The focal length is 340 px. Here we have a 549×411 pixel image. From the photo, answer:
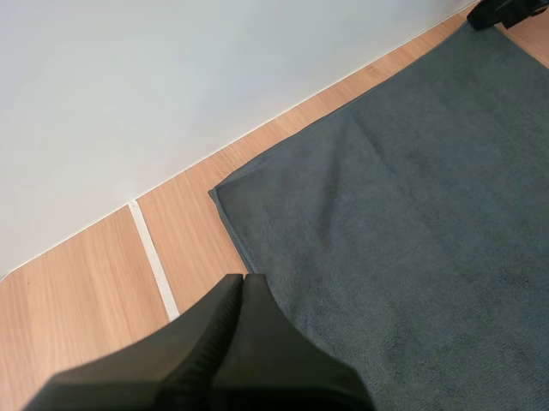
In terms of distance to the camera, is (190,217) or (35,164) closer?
(35,164)

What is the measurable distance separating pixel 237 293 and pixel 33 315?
39.8 centimetres

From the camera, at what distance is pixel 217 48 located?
29.3 centimetres

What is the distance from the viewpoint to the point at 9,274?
409 millimetres

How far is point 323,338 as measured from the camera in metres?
0.307

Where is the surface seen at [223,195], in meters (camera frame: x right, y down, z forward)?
(-0.066, -0.011, 0.387)

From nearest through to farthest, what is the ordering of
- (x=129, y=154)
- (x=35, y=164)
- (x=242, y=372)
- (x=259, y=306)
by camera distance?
(x=242, y=372) → (x=259, y=306) → (x=35, y=164) → (x=129, y=154)

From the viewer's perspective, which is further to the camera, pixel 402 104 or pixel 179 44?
pixel 402 104

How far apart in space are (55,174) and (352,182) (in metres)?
0.298

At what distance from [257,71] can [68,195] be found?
23.9 centimetres

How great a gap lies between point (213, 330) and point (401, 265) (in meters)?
0.272

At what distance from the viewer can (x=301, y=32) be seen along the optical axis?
1.061 ft

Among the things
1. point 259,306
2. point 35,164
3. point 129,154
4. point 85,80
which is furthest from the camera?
point 129,154

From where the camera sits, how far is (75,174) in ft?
1.093

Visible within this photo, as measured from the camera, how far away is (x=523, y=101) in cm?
35.1

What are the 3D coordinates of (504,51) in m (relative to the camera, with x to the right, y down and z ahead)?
(0.256, -0.175, 0.377)

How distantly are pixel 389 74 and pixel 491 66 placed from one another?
111 mm

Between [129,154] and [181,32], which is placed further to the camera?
[129,154]

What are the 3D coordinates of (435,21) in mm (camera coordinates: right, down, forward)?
(191, -227, 408)

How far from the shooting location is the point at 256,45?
0.310m

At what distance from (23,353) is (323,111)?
436mm

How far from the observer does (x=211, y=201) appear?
1.274 ft

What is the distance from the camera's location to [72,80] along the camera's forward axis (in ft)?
0.832
